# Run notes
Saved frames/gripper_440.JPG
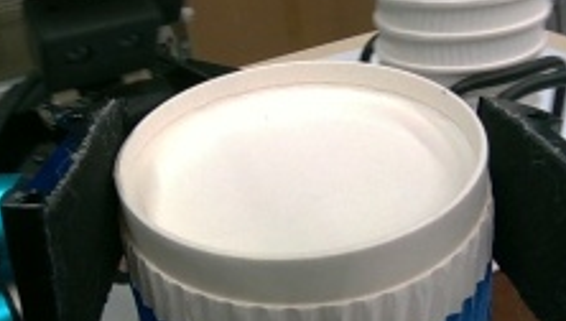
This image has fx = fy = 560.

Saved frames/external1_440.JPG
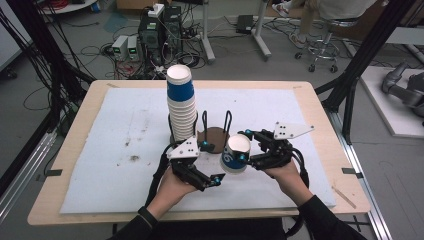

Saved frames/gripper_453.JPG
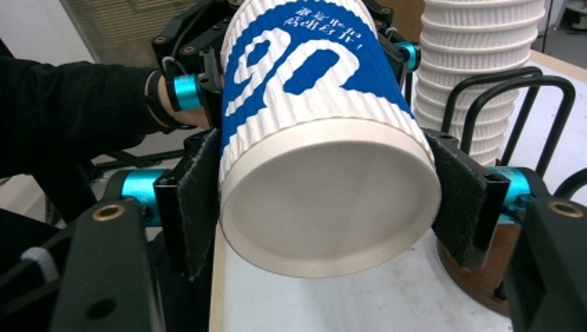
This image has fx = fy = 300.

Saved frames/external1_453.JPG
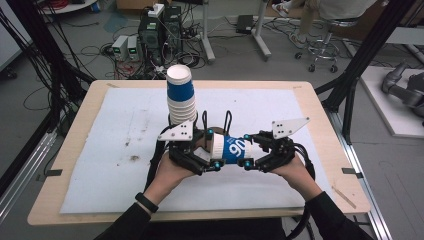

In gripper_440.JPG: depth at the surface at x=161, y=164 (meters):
0.100
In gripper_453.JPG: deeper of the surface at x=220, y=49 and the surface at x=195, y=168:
surface at x=220, y=49
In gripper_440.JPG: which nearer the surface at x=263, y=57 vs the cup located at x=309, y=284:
cup located at x=309, y=284
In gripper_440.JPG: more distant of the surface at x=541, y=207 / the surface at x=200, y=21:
surface at x=200, y=21
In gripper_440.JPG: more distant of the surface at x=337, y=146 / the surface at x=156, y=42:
surface at x=156, y=42
